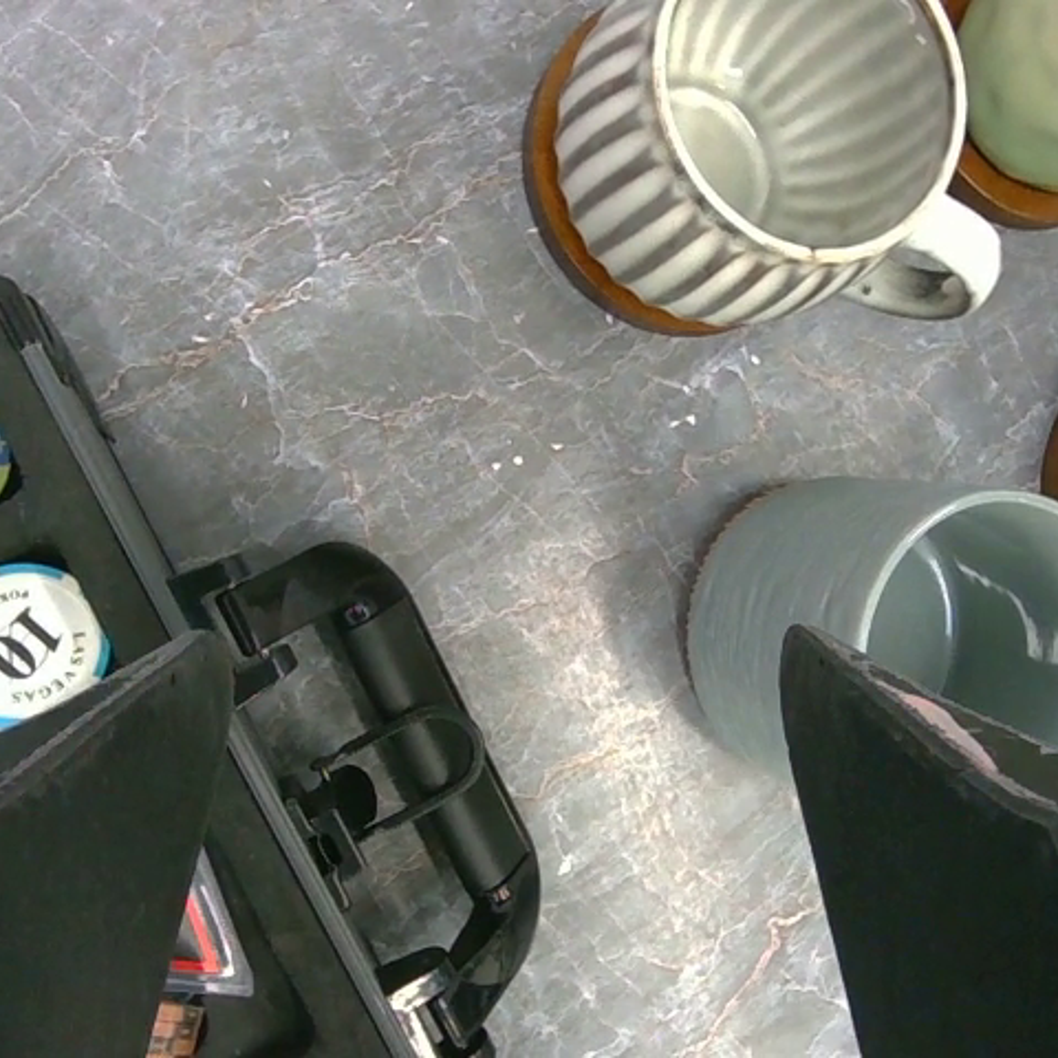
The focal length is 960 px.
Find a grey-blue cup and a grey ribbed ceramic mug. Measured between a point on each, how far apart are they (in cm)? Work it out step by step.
Grey-blue cup: at (962, 578), depth ~ 31.6 cm
Grey ribbed ceramic mug: at (761, 115), depth ~ 30.4 cm
Gap across the image ~ 16.4 cm
Depth gap = 31.6 - 30.4 = 1.2 cm
Total distance = sqrt(gap across the image**2 + depth gap**2) = sqrt(16.4**2 + 1.2**2) = 16.4 cm
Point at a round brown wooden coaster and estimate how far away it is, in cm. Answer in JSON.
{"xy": [1021, 208], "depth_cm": 33.5}
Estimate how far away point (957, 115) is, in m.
0.243
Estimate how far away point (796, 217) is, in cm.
30.3
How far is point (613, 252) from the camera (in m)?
0.262
